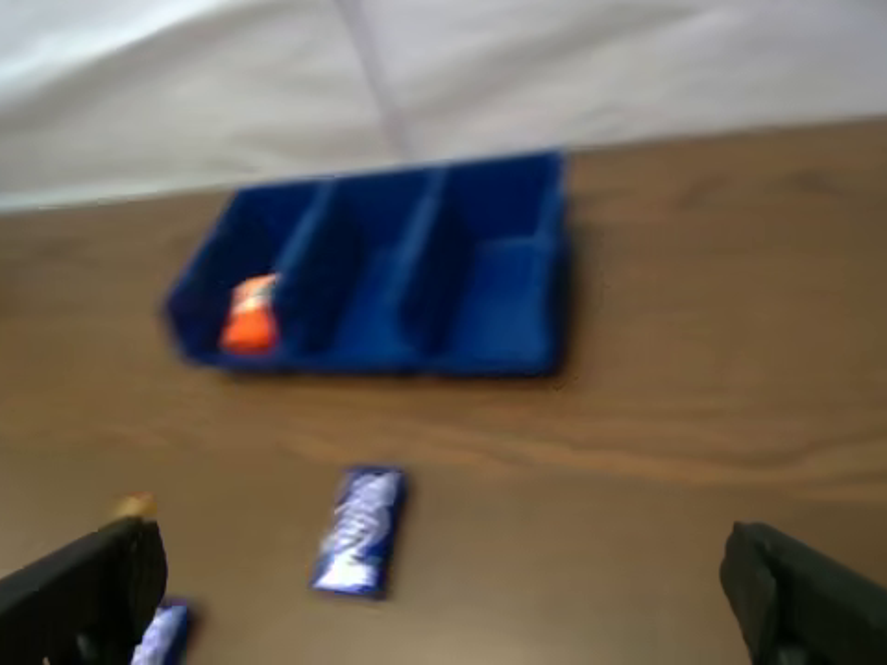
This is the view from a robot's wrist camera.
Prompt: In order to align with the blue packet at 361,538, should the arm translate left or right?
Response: Left.

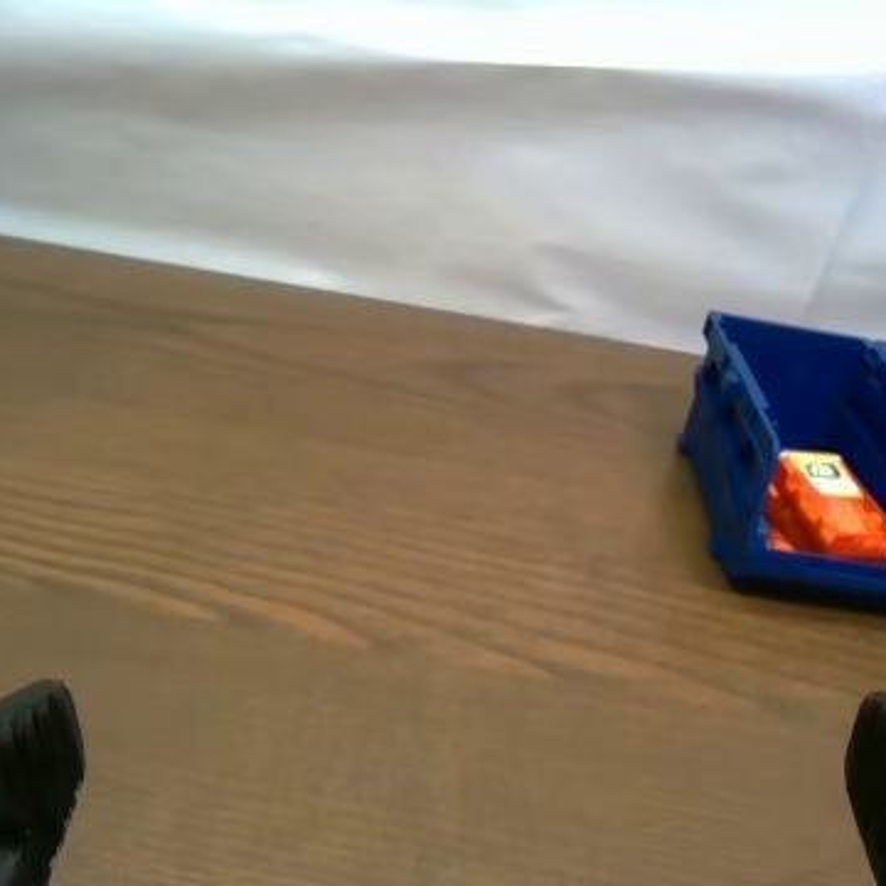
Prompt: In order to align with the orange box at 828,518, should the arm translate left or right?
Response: Right.

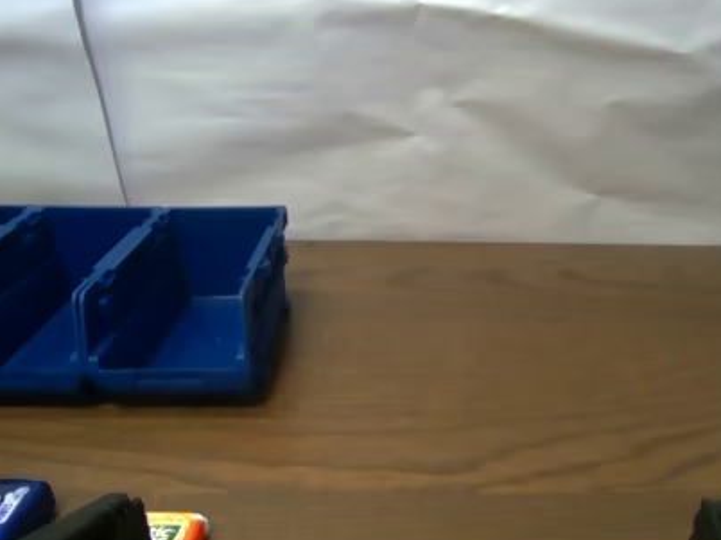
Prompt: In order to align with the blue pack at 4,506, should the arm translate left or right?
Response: Left.

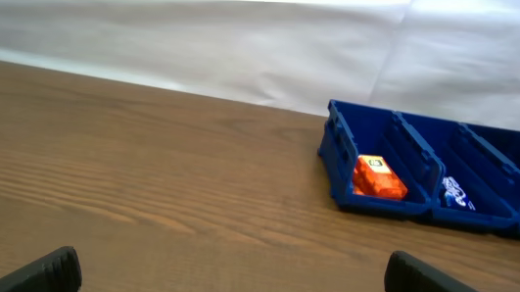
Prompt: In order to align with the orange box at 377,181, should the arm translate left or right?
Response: Right.

